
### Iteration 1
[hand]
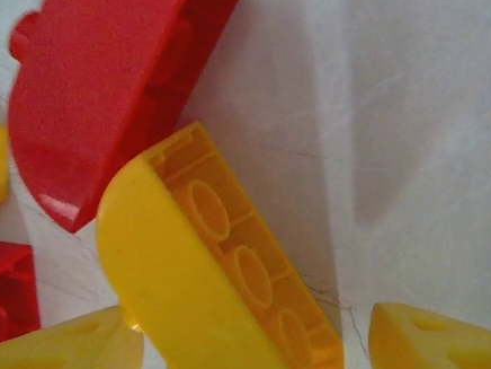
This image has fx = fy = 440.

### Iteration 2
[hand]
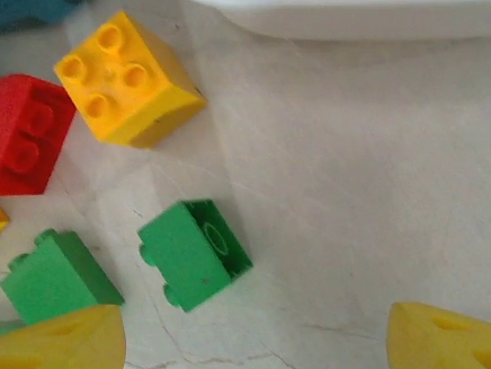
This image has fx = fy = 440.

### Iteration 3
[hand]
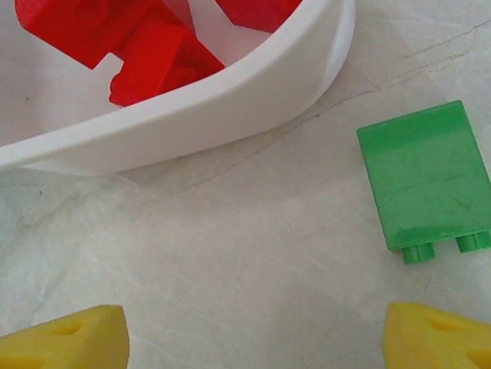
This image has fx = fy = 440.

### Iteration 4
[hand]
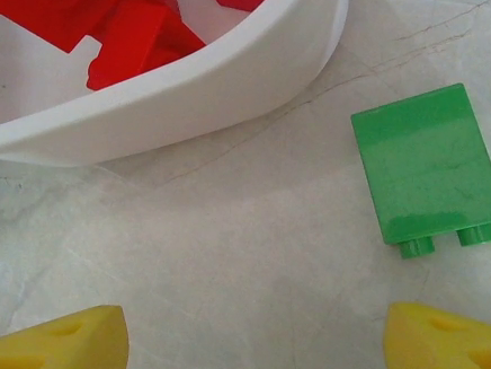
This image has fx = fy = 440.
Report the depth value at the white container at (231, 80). ~99 millimetres
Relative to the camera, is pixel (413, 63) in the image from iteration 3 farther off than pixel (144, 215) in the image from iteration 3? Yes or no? no
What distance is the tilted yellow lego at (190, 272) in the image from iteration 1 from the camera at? ~70 millimetres
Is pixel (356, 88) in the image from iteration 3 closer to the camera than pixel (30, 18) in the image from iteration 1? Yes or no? no
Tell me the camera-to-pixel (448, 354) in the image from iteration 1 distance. ~70 millimetres
